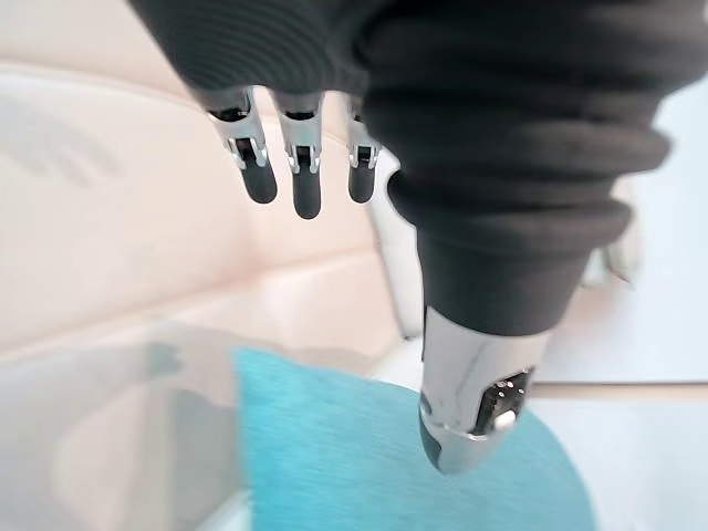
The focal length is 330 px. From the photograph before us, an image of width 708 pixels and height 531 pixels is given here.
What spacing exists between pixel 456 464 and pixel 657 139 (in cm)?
9.2

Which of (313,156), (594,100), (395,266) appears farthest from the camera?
(395,266)

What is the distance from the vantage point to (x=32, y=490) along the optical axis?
0.19 meters

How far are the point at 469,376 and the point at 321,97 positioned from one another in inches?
4.38

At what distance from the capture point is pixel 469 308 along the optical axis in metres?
0.06

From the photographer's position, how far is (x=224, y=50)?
0.232ft

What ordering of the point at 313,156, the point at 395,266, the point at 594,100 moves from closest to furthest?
1. the point at 594,100
2. the point at 313,156
3. the point at 395,266

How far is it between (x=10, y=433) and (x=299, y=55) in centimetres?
25.7

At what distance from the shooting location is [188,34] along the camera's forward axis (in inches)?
2.68

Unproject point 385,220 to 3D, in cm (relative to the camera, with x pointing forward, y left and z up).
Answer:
(62.3, -4.3, 10.1)

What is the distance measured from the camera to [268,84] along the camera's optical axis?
0.267 feet

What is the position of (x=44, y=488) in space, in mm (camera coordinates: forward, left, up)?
(190, 184, -124)

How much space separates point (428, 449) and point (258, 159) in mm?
135

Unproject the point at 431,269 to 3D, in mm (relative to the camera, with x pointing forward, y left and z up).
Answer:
(65, -14, 1)

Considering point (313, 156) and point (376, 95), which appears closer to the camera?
point (376, 95)

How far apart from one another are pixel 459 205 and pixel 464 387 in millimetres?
42

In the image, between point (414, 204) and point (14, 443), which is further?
point (14, 443)

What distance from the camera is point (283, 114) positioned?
0.14 m

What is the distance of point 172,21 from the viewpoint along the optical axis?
6.5cm

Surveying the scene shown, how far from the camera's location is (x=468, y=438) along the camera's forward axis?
0.09 metres

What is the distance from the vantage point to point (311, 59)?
68 mm

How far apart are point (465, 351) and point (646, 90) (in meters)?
0.05
